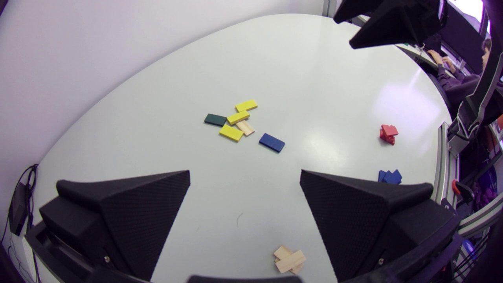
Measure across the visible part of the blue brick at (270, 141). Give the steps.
Real span ≈ 4.2 cm
Endpoints: (261, 137), (282, 148)
Span in the image = √((282 - 261)² + (148 - 137)²) = 24 px
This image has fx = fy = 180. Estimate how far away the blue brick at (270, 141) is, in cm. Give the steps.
Distance = focal length · real span / span in the image = 180 · 4.2 / 24 = 31.5 cm
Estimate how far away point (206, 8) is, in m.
0.56
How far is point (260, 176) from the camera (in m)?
0.28
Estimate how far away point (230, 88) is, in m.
0.41
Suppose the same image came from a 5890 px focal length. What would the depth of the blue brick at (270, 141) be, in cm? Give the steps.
Distance = focal length · real span / span in the image = 5890 · 4.2 / 24 = 1030.8 cm
